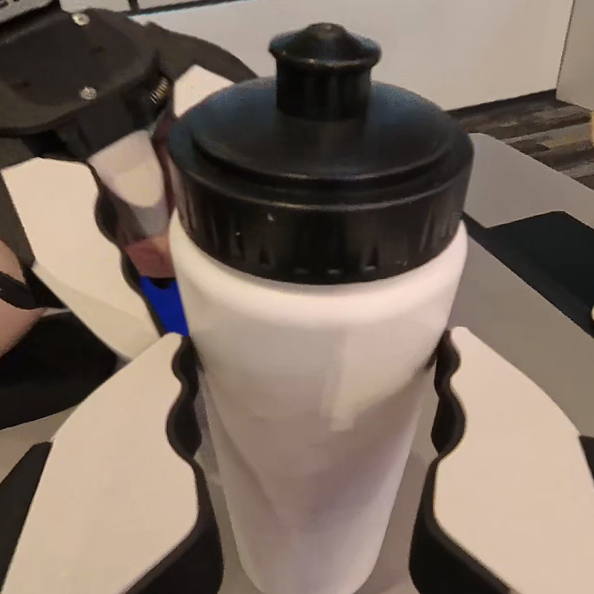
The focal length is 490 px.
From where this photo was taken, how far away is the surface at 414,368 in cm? Approx. 12 cm
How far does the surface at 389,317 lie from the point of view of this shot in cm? Approx. 10 cm
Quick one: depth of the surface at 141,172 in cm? Approx. 21 cm
